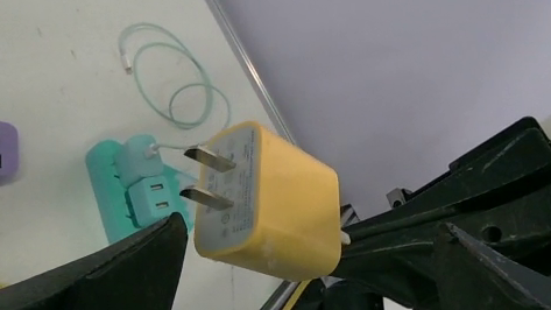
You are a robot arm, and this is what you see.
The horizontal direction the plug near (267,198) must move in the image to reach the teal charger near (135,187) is left.
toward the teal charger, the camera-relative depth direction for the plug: farther
